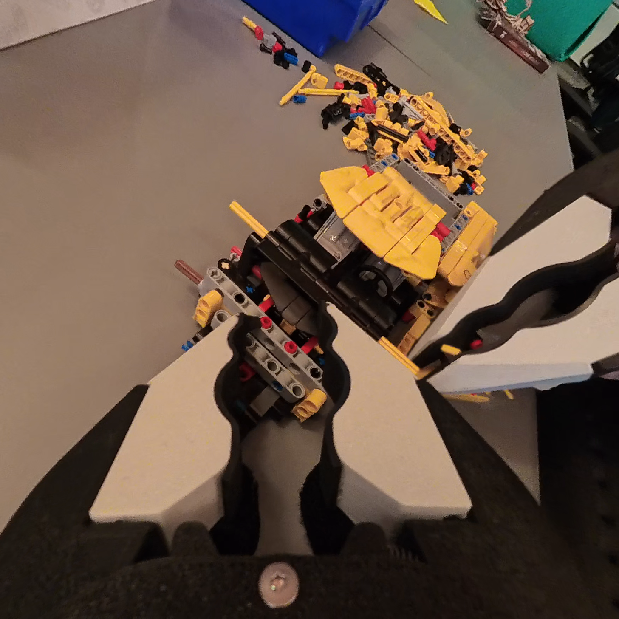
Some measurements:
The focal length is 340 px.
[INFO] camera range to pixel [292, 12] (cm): 37.6
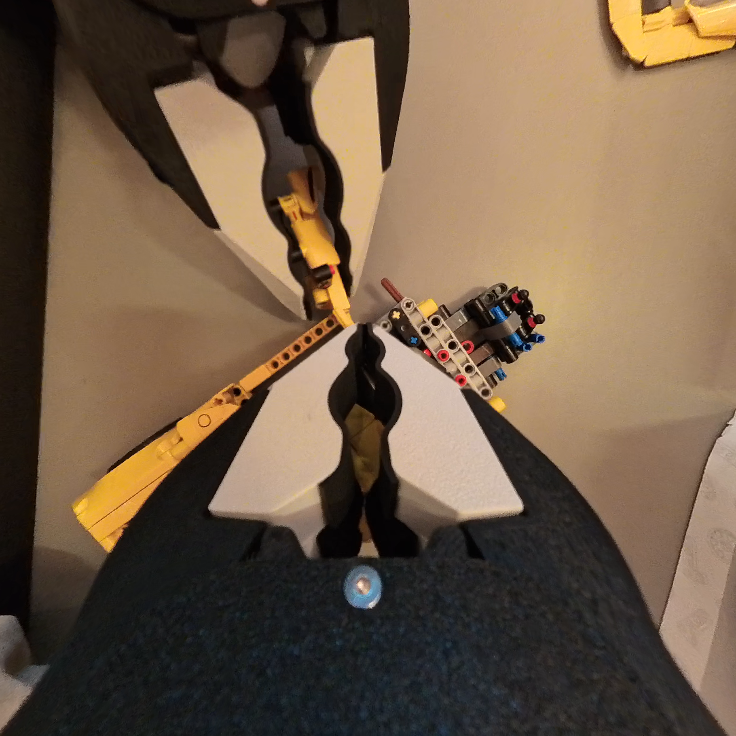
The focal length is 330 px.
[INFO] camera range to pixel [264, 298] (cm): 19.3
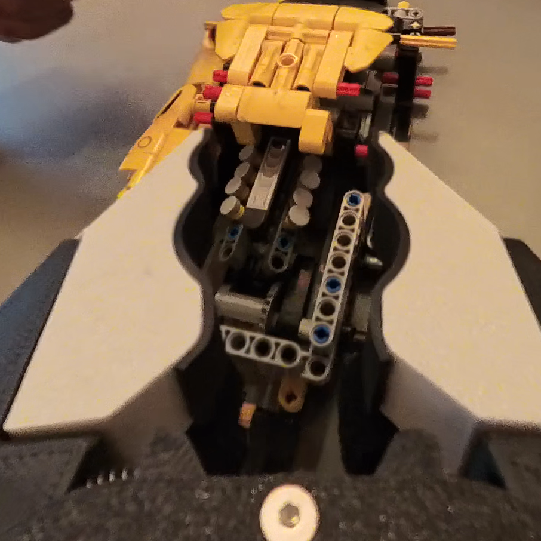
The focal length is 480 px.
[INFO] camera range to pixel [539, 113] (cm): 20.9
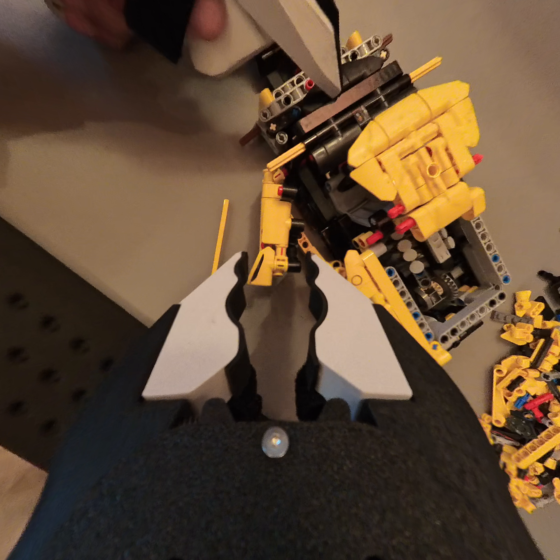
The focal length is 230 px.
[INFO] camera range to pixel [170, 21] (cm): 9.7
